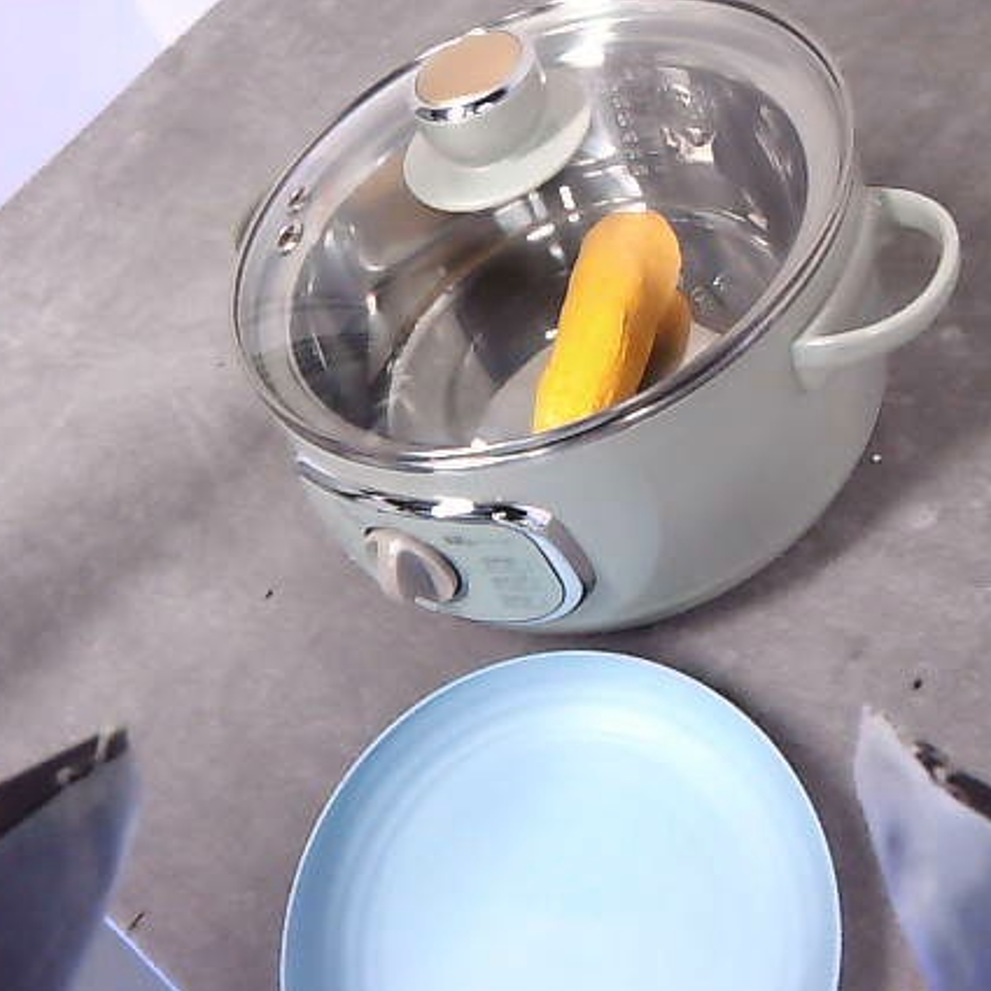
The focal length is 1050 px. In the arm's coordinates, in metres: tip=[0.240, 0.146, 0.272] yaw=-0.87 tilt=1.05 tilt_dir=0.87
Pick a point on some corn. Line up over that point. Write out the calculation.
Corn: pixel (612, 315)
Spot straight below the gripper: below the picture
Error right in the picture ≈ -0.003 m
Error up in the picture ≈ 0.268 m
Picture right, in the arm's axes = (cos(yaw), sin(yaw)) = (cos(-0.87), sin(-0.87)) = (0.645, -0.764)
Picture up, in the arm's axes = (-sin(yaw), cos(yaw)) = (0.764, 0.645)
Move = error right × picture right + error up × picture up = -0.003 × (0.645, -0.764) + 0.268 × (0.764, 0.645) = (0.203, 0.175) m
New position = tip + move = (0.240, 0.146) + (0.203, 0.175) = (0.443, 0.321) m
Length of the move = √(0.203² + 0.175²) = 0.268 m
Lined up before the move (within 0.02 m)? 0.268 ≥ 0.02, so no
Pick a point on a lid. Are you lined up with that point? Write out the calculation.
Lid: pixel (537, 220)
Spot straight below the gripper: below the picture
Error right in the picture ≈ -0.036 m
Error up in the picture ≈ 0.364 m
Picture right, in the arm's axes = (cos(yaw), sin(yaw)) = (cos(-0.87), sin(-0.87)) = (0.645, -0.764)
Picture up, in the arm's axes = (-sin(yaw), cos(yaw)) = (0.764, 0.645)
Move = error right × picture right + error up × picture up = -0.036 × (0.645, -0.764) + 0.364 × (0.764, 0.645) = (0.255, 0.262) m
New position = tip + move = (0.240, 0.146) + (0.255, 0.262) = (0.495, 0.408) m
Length of the move = √(0.255² + 0.262²) = 0.366 m
Lined up (within 0.02 m)? 0.366 ≥ 0.02, so no
